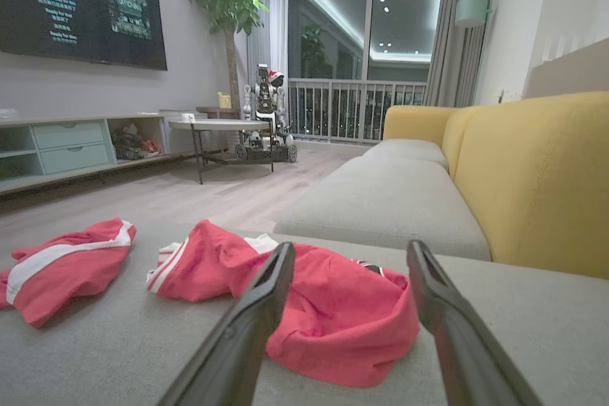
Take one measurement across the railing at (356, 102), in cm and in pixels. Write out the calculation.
Actual size ≈ 82.2 cm
Edge pixels: (355, 141), (357, 80)
Apparent size = √((357 − 355)² + (141 − 80)²) = 61 px
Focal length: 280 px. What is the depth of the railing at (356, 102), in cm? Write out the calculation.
Distance = focal length × actual size ÷ apparent size = 280 × 82.2 ÷ 61 = 377.3 cm
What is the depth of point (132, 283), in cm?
36.3
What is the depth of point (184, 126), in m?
2.037
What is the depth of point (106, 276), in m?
0.349
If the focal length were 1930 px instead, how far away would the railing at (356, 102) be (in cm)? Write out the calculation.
Distance = focal length × actual size ÷ apparent size = 1930 × 82.2 ÷ 61 = 2600.8 cm
